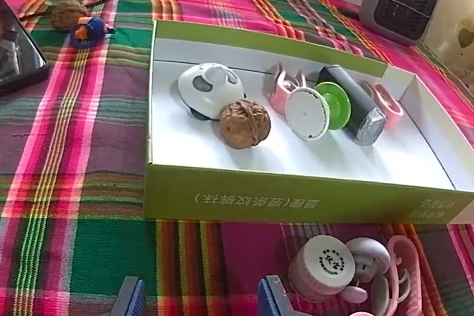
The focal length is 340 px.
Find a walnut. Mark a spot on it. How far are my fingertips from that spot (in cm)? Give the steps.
Where the fingertips would meet: pixel (200, 288), depth ≈ 13.1 cm
Walnut: pixel (245, 124), depth ≈ 18.2 cm
Ahead = object depth − fingertip depth = 18.2 − 13.1 = 5.1 cm
Right of the fingertips ≈ 2.5 cm
Down from the fingertips ≈ -7.5 cm
Straight-line distance = √(ahead² + right² + down²) = √(5.1² + 2.5² + (-7.5)²) = 9.4 cm
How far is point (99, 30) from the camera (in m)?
0.242
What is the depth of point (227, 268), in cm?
15.1
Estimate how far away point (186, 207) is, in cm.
15.1
